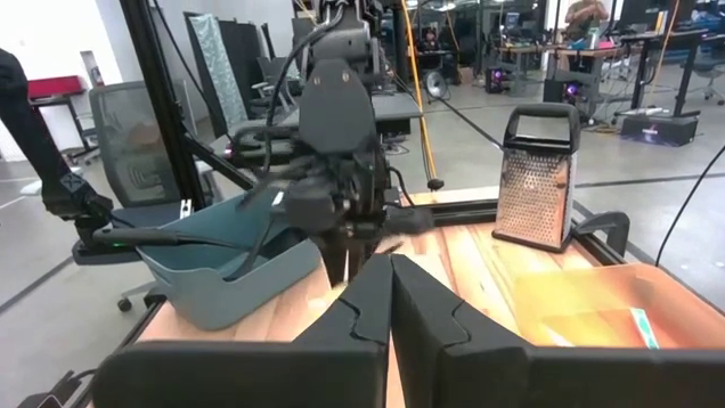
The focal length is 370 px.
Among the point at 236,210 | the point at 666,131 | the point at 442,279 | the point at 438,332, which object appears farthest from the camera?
the point at 666,131

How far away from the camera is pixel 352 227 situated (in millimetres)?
374

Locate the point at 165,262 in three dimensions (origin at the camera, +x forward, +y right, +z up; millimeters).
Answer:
(577, -311, -93)

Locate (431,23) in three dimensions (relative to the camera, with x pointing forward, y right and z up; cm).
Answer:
(614.4, 114.6, 300.2)

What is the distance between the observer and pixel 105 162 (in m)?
1.84

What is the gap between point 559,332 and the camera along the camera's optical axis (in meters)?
0.47

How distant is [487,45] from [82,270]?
20.261 ft

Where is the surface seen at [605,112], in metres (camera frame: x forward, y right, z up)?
(4.597, 3.032, 1.142)

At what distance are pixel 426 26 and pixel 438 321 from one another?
22.535ft

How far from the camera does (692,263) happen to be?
6.411 feet

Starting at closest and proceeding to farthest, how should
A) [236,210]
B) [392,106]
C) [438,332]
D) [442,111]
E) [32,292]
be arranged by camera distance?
[438,332] < [236,210] < [392,106] < [32,292] < [442,111]

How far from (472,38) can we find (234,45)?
3.83 meters

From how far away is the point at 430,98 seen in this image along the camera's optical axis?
6403 mm

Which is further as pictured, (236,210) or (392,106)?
(392,106)

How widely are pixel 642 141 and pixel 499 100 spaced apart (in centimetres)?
263.2

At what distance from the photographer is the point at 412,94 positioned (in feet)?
4.90

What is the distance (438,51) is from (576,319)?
642.8 cm

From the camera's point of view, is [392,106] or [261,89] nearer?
[392,106]

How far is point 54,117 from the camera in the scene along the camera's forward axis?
5076 millimetres

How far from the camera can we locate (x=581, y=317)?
0.49m

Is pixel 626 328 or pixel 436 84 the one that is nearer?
pixel 626 328

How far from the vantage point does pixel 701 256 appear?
2.00m

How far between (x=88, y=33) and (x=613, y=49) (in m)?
6.65
